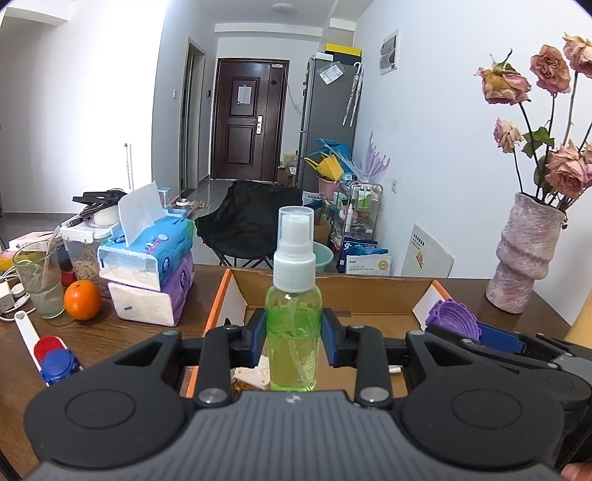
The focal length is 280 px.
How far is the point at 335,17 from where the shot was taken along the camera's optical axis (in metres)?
2.578

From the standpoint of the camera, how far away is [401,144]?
64.86 inches

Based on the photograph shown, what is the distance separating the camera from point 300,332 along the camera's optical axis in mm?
135

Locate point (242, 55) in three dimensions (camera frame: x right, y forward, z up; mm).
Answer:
(-844, 3644, 3098)

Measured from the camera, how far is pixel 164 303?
33.8 centimetres

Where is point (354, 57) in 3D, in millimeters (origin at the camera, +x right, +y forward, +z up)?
(643, 2432, 2044)

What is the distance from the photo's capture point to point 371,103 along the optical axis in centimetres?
222.9

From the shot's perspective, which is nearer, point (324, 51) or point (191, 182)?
point (324, 51)

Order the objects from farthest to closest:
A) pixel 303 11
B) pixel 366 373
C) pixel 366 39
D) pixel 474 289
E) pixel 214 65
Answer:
1. pixel 214 65
2. pixel 303 11
3. pixel 366 39
4. pixel 474 289
5. pixel 366 373

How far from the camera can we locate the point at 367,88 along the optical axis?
91.21 inches

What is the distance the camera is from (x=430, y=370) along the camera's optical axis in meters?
0.068

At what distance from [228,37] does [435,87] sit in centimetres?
389.1

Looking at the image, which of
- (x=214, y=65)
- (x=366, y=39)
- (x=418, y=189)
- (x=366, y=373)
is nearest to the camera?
(x=366, y=373)

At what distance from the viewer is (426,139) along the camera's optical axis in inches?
52.45

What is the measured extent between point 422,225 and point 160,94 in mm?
2552

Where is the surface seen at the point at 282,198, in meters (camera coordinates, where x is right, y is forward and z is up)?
(-0.072, 1.614, 0.287)

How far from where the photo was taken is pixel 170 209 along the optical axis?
101.16 inches

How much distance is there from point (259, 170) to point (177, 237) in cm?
439.1

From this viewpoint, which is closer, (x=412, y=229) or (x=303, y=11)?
(x=412, y=229)

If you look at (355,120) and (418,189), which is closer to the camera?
(418,189)

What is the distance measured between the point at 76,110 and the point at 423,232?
128.66 inches

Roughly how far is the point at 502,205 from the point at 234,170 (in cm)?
429.2

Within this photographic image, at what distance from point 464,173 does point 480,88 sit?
0.395 m
